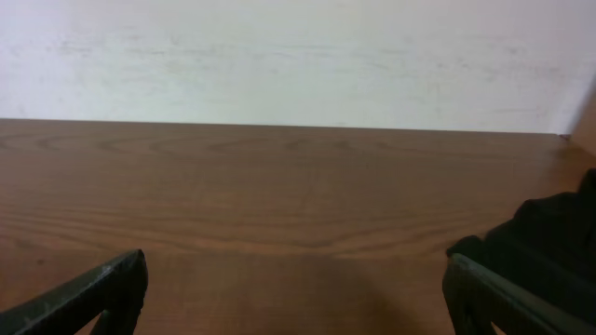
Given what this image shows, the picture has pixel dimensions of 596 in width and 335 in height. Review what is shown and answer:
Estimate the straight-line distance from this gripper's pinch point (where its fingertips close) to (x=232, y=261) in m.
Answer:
0.24

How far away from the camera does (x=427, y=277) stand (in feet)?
0.99

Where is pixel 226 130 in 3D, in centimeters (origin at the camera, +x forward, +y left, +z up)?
(59.0, 13.3, 6.9)

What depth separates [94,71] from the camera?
57.2 centimetres

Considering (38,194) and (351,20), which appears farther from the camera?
(351,20)

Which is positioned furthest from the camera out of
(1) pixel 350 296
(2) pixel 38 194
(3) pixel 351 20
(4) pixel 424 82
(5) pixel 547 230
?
(4) pixel 424 82

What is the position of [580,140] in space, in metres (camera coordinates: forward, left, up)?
(0.572, -0.545, 0.050)

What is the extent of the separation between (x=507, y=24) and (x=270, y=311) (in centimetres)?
59.0

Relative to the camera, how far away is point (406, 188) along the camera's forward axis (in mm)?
435

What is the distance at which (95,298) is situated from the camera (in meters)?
0.07

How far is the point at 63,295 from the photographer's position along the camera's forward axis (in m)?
0.07

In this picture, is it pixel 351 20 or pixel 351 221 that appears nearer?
pixel 351 221

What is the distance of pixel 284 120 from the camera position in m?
0.61

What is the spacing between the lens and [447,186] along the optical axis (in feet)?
1.45

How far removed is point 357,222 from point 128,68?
0.51 meters

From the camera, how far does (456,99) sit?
1.899 feet

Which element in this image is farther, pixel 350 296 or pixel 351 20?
pixel 351 20

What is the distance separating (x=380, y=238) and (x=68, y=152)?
51.8 cm

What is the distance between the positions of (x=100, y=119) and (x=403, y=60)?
2.005ft

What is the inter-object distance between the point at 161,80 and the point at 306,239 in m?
0.43

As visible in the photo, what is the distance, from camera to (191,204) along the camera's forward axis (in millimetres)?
393

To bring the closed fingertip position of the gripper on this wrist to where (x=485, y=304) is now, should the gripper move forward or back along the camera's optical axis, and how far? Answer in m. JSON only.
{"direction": "back", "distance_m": 0.019}

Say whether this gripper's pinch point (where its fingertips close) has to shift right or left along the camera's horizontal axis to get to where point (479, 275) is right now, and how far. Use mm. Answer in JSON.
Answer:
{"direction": "right", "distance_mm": 50}

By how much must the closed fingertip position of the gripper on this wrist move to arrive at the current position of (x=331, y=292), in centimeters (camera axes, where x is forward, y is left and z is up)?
(18.9, -3.5, -8.4)

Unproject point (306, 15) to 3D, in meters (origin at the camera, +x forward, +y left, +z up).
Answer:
(0.516, -0.020, 0.259)

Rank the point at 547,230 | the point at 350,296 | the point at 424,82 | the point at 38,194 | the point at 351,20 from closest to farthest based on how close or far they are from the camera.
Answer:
the point at 350,296
the point at 547,230
the point at 38,194
the point at 351,20
the point at 424,82

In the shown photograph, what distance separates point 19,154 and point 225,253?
432 mm
